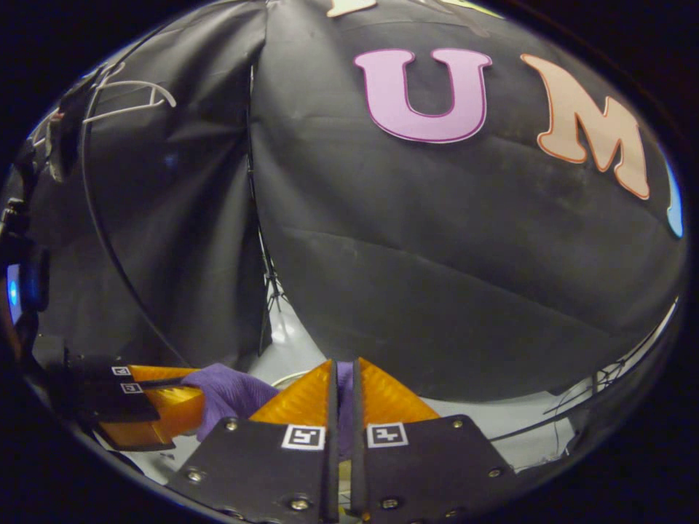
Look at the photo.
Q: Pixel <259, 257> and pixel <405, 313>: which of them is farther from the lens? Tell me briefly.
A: Pixel <259, 257>, by depth.
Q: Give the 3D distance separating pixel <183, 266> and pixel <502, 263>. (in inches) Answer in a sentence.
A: It comes to 30.6 in.
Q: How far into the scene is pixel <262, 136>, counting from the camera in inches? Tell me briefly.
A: Approximately 20.6 in.
